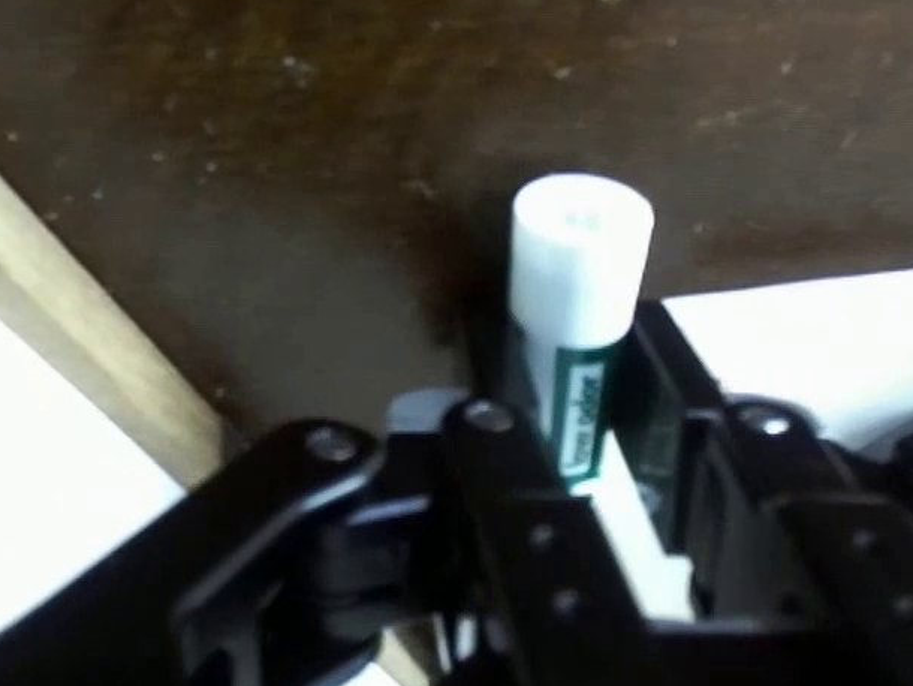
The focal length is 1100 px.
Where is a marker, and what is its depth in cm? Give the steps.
Position in the image: (579, 216)
Edges: (512, 314), (623, 337)
Span in pixels = √((623 - 512)² + (337 - 314)²) = 113 px
True span ≈ 1.6 cm
Depth = focal length × true span / span in pixels = 1100 × 1.6 / 113 = 15.6 cm
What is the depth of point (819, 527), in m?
0.099
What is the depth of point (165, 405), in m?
0.162
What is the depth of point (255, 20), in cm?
14.5
